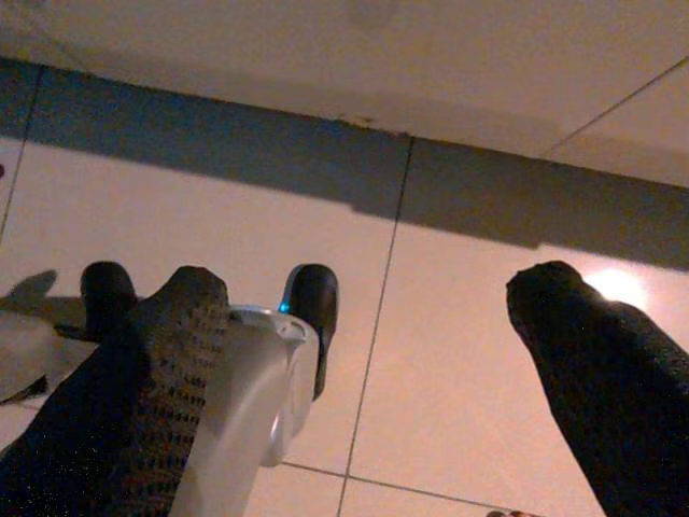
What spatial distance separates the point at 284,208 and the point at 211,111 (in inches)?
6.78

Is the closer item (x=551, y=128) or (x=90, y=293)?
(x=551, y=128)

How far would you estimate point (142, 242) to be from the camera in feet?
2.01

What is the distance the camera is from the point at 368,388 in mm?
601

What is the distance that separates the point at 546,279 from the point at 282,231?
0.54 meters

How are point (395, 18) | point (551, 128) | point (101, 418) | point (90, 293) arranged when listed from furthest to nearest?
point (90, 293) > point (551, 128) > point (395, 18) > point (101, 418)

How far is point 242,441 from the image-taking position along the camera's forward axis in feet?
0.58

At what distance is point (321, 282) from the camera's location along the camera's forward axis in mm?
585

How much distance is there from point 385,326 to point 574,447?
0.53 meters

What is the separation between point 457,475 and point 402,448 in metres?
0.08

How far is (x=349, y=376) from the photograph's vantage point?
60.2 cm

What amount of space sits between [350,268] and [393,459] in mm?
269

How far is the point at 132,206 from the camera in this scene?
615 millimetres

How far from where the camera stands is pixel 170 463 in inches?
2.80

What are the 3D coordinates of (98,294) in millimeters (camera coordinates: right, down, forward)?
(-342, 59, 591)

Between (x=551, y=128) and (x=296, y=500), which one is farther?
(x=296, y=500)

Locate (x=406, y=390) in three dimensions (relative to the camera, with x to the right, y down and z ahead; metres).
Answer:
(0.082, 0.193, 0.600)

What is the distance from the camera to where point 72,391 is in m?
0.06

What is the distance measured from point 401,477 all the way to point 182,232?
1.501 feet

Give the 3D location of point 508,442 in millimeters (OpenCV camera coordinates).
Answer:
(221, 262, 592)

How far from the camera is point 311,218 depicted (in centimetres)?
60.8

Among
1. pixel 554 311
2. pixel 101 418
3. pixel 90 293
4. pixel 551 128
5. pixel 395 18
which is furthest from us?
pixel 90 293

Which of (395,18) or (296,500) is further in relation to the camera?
(296,500)
